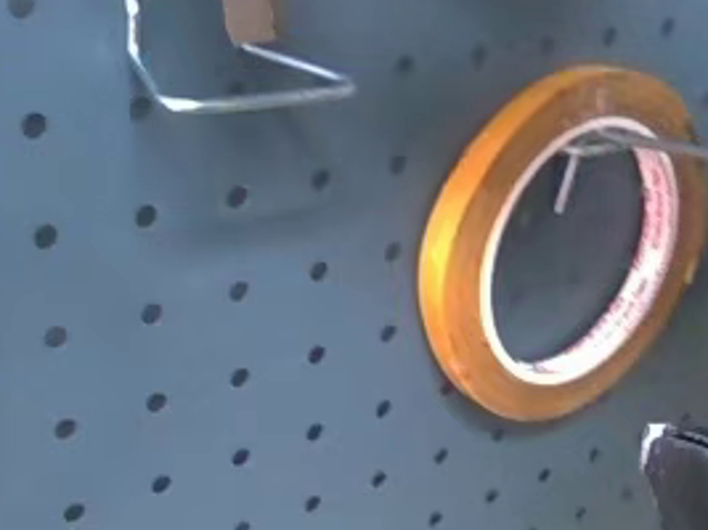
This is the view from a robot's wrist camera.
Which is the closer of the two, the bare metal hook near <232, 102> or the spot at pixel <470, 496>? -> the bare metal hook near <232, 102>
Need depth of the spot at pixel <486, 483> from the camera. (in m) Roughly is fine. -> ~0.33 m
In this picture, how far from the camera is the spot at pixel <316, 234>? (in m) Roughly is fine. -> ~0.26 m
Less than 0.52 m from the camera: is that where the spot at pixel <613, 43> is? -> yes
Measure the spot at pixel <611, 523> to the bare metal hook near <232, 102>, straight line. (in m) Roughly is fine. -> ~0.23 m
